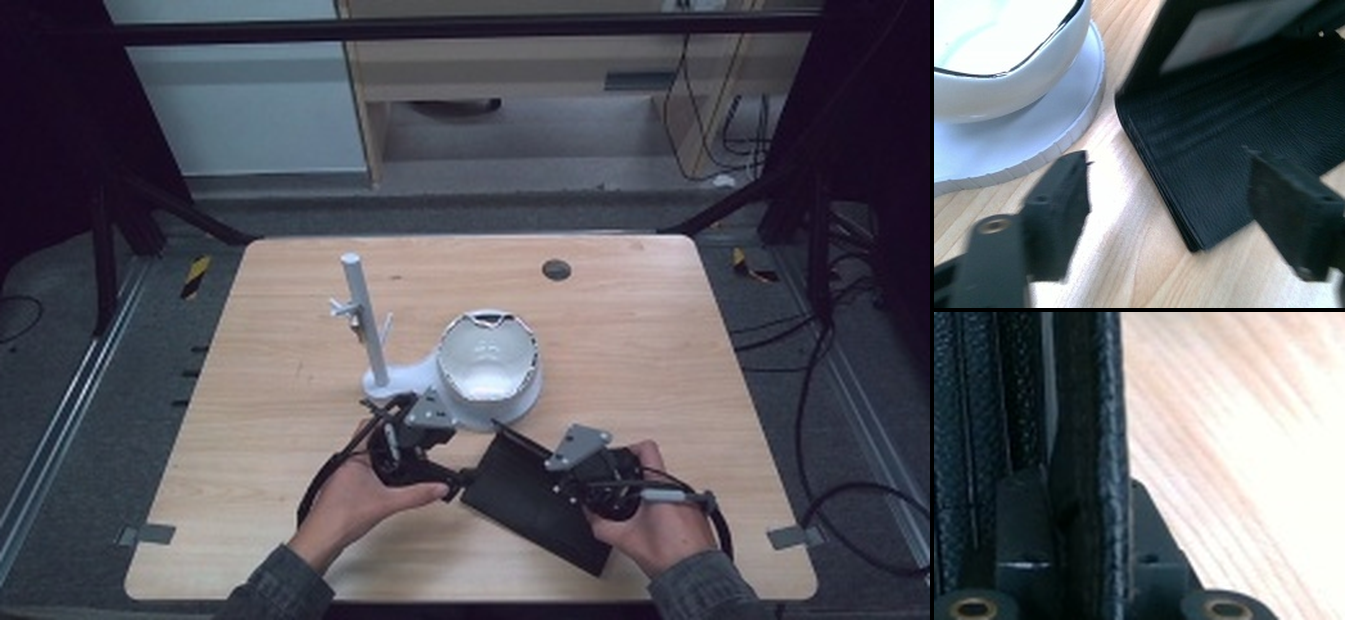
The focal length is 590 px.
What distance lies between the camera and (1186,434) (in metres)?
0.189

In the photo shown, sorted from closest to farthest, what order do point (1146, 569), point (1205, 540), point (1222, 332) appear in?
point (1146, 569), point (1205, 540), point (1222, 332)

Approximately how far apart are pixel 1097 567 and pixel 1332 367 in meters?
0.175

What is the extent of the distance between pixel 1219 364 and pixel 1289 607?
0.261 ft

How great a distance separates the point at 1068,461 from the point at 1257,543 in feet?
0.393

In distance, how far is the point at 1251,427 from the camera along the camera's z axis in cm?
20.2

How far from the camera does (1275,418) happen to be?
20.7cm

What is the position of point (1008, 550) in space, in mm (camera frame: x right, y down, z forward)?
(-18, 12, 78)

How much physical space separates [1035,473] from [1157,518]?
1.34 inches

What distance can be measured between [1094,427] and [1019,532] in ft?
0.069

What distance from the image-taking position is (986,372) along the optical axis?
141 mm

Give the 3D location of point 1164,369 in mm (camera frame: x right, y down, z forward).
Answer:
(7, -30, 191)

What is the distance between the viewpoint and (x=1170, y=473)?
0.598 feet

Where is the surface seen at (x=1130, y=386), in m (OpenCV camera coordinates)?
(-0.004, -0.024, 0.183)

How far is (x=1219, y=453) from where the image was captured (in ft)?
0.632

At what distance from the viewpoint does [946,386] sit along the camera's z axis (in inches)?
5.30

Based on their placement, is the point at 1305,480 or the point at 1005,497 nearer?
the point at 1005,497

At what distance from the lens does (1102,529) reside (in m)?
0.073

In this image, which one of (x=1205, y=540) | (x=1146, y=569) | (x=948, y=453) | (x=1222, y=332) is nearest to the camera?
(x=1146, y=569)

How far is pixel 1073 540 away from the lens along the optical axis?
3.12 inches

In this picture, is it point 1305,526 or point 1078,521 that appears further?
point 1305,526

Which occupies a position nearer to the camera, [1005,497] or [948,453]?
[1005,497]
